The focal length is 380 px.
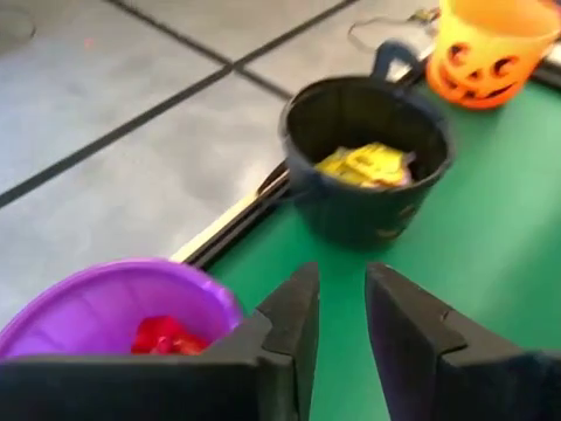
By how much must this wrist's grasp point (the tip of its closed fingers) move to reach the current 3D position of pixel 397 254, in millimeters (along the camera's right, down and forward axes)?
(120, 32, 329)

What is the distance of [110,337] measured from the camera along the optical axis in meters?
0.319

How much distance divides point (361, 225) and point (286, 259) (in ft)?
0.346

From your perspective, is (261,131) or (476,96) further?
(261,131)

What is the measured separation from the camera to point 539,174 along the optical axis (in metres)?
0.508

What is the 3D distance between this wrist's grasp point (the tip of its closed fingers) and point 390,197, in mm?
232

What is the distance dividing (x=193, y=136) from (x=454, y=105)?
1.434 m

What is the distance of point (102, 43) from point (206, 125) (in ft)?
3.413

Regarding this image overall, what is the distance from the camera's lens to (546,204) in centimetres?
47.7

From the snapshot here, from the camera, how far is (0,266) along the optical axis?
4.696 ft

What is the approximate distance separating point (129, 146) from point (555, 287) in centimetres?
176.4

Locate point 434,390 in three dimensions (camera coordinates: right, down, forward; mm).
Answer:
(25, 29, 59)

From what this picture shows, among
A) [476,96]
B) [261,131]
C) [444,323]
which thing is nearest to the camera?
[444,323]

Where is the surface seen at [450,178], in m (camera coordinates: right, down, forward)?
(0.237, -0.045, 0.509)

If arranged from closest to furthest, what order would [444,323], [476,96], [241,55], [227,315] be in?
1. [444,323]
2. [227,315]
3. [476,96]
4. [241,55]

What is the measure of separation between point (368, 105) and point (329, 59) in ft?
6.553

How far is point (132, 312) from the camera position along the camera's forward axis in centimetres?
31.4

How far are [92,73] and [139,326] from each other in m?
2.233

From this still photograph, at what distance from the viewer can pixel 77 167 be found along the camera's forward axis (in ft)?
5.664

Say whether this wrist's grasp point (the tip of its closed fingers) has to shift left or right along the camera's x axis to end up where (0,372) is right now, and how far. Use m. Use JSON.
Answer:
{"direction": "left", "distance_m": 0.045}

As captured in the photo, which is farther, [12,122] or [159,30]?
[159,30]

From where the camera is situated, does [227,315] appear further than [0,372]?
Yes

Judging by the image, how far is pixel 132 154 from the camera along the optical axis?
176.9cm

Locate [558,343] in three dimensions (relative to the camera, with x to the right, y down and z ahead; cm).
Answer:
(28.8, 13.8, 36.5)

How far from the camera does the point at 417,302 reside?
0.247ft

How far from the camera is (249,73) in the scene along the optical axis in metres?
2.165

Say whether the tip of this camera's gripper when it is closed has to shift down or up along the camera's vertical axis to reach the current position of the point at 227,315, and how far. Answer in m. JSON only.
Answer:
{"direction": "down", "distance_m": 0.050}
